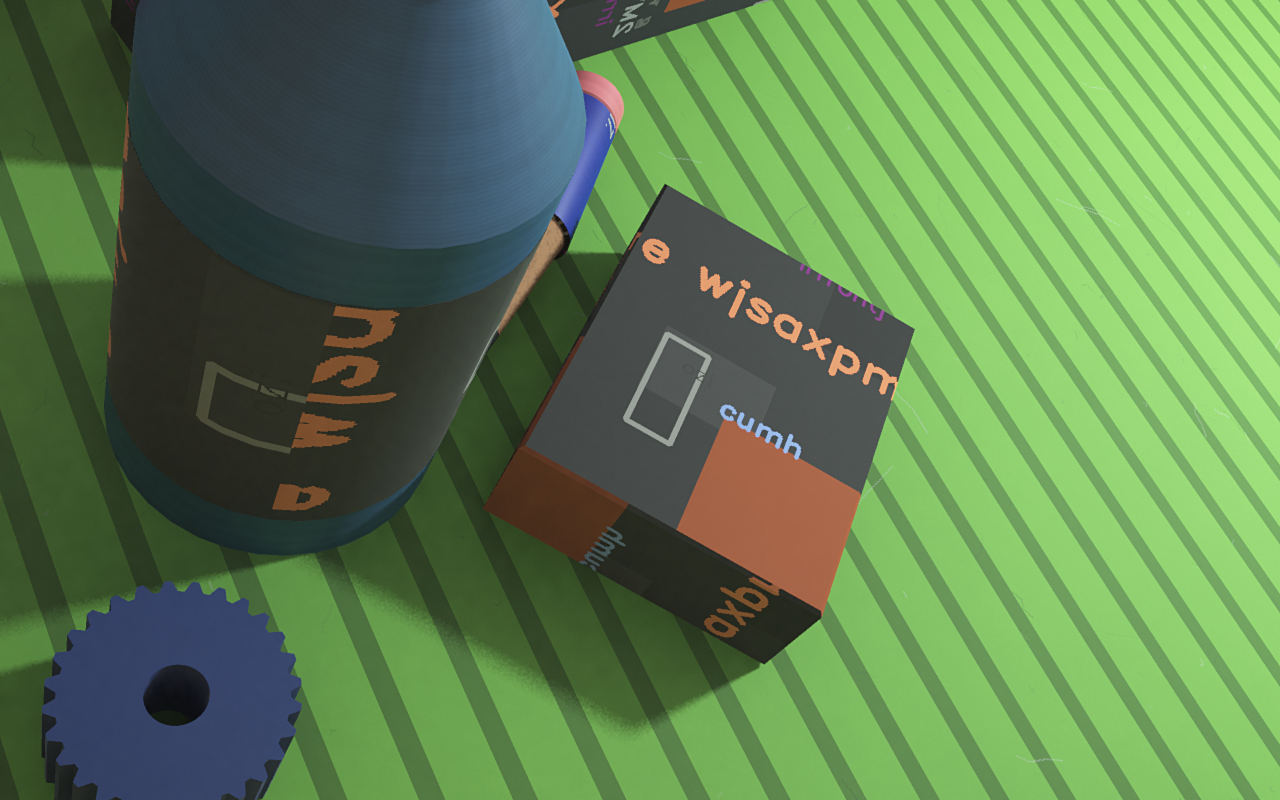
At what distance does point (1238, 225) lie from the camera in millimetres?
420

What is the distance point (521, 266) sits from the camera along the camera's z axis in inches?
7.85

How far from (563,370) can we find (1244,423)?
21.5cm

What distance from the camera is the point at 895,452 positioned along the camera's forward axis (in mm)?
317

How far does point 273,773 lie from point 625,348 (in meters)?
0.11

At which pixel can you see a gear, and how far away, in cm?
(173, 673), 21.2 cm

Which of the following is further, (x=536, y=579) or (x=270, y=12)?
(x=536, y=579)

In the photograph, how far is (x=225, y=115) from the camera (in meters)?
0.17

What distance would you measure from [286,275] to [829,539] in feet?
0.42

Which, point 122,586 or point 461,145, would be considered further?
point 122,586

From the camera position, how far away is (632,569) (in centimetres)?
26.4

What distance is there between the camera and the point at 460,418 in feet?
0.91

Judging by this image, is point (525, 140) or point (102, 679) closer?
point (525, 140)

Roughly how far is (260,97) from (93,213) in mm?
125

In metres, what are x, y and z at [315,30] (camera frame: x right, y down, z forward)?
(-0.040, -0.045, 0.161)

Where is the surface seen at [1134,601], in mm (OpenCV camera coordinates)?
(120, 49, 320)

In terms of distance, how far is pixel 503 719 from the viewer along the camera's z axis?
0.810 feet

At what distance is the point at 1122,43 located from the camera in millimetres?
451
